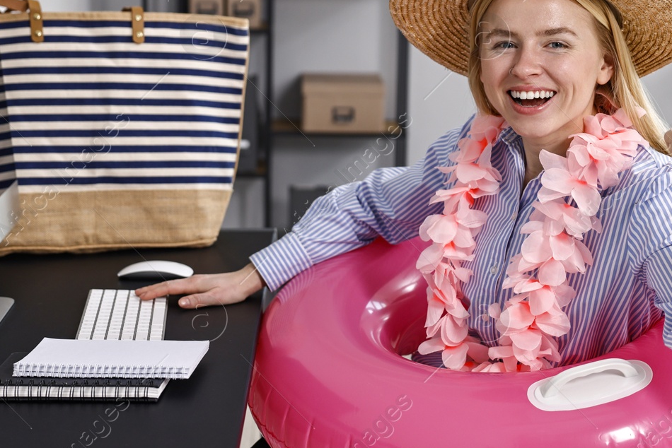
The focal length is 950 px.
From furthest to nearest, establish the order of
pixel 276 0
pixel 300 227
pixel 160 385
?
1. pixel 276 0
2. pixel 300 227
3. pixel 160 385

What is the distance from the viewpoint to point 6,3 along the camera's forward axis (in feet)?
5.58

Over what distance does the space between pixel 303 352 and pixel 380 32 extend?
271 centimetres

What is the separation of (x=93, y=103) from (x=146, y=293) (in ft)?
1.41

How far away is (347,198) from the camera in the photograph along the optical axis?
68.5 inches

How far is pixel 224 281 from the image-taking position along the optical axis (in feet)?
5.17

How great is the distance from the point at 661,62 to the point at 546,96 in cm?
32

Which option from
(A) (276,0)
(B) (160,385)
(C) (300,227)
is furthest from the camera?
(A) (276,0)

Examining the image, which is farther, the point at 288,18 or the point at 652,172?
the point at 288,18

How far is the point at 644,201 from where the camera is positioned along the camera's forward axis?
1.28 m

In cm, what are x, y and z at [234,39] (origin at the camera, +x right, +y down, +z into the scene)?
(-19, -35, 179)

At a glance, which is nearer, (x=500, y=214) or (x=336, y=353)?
(x=336, y=353)

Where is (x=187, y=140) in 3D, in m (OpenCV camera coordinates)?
(-0.28, -0.16, 1.80)

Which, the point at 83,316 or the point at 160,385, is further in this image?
the point at 83,316

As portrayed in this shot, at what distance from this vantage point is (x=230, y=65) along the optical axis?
5.91 feet

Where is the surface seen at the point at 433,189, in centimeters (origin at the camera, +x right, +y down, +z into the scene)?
(18, -6, 172)

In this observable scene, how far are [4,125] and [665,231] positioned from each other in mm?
1126

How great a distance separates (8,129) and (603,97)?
1.04m

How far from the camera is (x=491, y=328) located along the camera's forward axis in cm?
153

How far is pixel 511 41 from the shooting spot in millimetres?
1424

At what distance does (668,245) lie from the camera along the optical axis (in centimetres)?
122

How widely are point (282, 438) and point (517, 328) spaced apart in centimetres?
39

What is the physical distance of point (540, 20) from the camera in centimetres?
139
